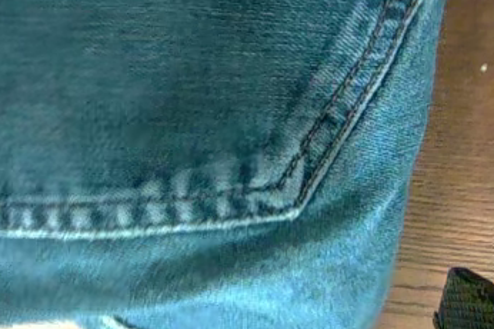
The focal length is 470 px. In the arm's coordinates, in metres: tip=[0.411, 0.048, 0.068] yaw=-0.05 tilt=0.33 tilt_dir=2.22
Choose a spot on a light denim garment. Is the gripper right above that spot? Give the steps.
Light denim garment: pixel (99, 63)
Where the gripper would land: (234, 249)
Gap right in the image ~ -0.034 m
Gap up in the image ~ 0.045 m
Image right, in the arm's axes = (cos(yaw), sin(yaw)) = (cos(-0.05), sin(-0.05)) = (0.999, -0.050)
Image up, in the arm's axes = (-sin(yaw), cos(yaw)) = (0.050, 0.999)
Move = gap right * image right + gap up * image up = -0.034 * (0.999, -0.050) + 0.045 * (0.050, 0.999) = (-0.032, 0.047) m
Goal = tip + move = (0.411, 0.048) + (-0.032, 0.047) = (0.379, 0.095) m
Distance to move = sqrt((-0.032)**2 + 0.047**2) = 0.057 m
Lined up (within 0.02 m)? 0.057 >= 0.02, so no
